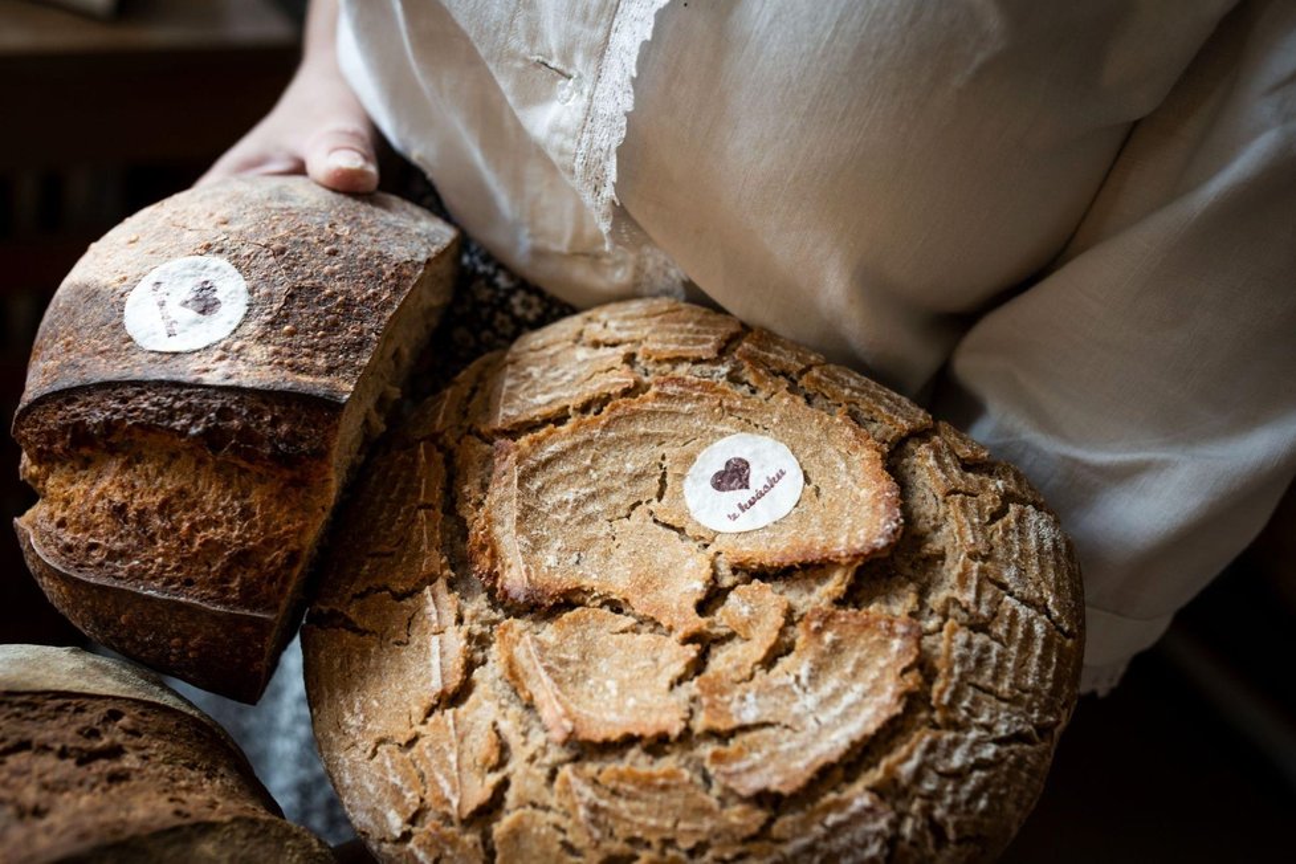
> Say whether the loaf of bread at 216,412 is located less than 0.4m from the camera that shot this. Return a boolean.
False
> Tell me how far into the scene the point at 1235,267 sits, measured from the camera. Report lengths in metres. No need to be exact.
0.51m.
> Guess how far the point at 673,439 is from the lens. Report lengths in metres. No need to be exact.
0.53m.
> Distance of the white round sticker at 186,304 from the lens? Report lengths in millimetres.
505mm.
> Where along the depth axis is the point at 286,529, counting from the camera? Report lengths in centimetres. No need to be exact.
50cm.
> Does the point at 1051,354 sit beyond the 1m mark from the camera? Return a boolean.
False
